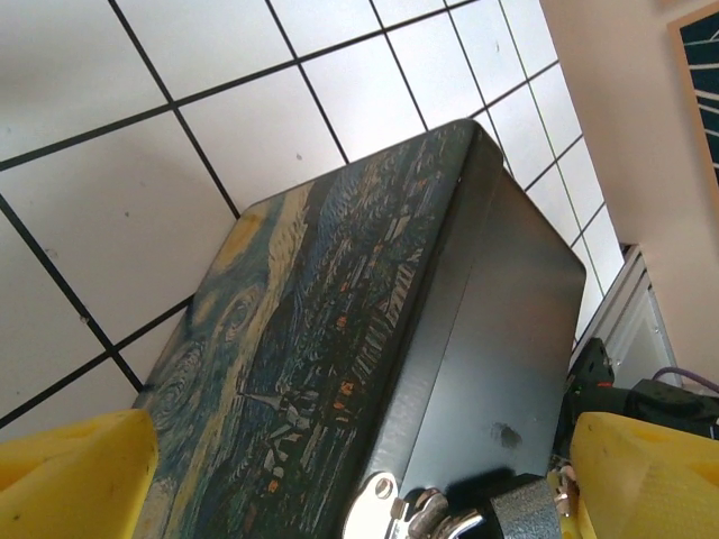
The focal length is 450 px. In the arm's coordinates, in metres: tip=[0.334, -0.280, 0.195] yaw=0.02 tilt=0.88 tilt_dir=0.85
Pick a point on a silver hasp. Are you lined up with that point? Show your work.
Silver hasp: at (388, 508)
Where the gripper would land, going straight down: (140, 374)
Gap right in the picture ≈ 0.014 m
Gap up in the picture ≈ -0.020 m
Picture right, in the arm's axes = (cos(yaw), sin(yaw)) = (cos(0.02), sin(0.02)) = (1.000, 0.020)
Picture up, in the arm's axes = (-sin(yaw), cos(yaw)) = (-0.020, 1.000)
Move = gap right × picture right + gap up × picture up = 0.014 × (1.000, 0.020) + (-0.020) × (-0.020, 1.000) = (0.014, -0.020) m
Target = tip + move = (0.334, -0.280) + (0.014, -0.020) = (0.348, -0.300) m
Length of the move = √(0.014² + (-0.020)²) = 0.024 m
Lined up (within 0.02 m)? 0.024 ≥ 0.02, so no
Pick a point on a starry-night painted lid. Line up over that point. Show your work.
Starry-night painted lid: at (303, 337)
Where the gripper would land, going straight down: (140, 374)
Gap right in the picture ≈ 0.018 m
Gap up in the picture ≈ 0.020 m
Picture right, in the arm's axes = (cos(yaw), sin(yaw)) = (cos(0.02), sin(0.02)) = (1.000, 0.020)
Picture up, in the arm's axes = (-sin(yaw), cos(yaw)) = (-0.020, 1.000)
Move = gap right × picture right + gap up × picture up = 0.018 × (1.000, 0.020) + 0.020 × (-0.020, 1.000) = (0.018, 0.020) m
Target = tip + move = (0.334, -0.280) + (0.018, 0.020) = (0.352, -0.260) m
Length of the move = √(0.018² + 0.020²) = 0.027 m
Lined up before the move (within 0.02 m)? 0.027 ≥ 0.02, so no
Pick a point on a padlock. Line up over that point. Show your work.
Padlock: at (525, 517)
Where the gripper would land, going straight down: (140, 374)
Gap right in the picture ≈ 0.060 m
Gap up in the picture ≈ -0.031 m
Picture right, in the arm's axes = (cos(yaw), sin(yaw)) = (cos(0.02), sin(0.02)) = (1.000, 0.020)
Picture up, in the arm's axes = (-sin(yaw), cos(yaw)) = (-0.020, 1.000)
Move = gap right × picture right + gap up × picture up = 0.060 × (1.000, 0.020) + (-0.031) × (-0.020, 1.000) = (0.061, -0.030) m
Target = tip + move = (0.334, -0.280) + (0.061, -0.030) = (0.395, -0.310) m
Length of the move = √(0.061² + (-0.030)²) = 0.068 m
Lined up before the move (within 0.02 m)? 0.068 ≥ 0.02, so no
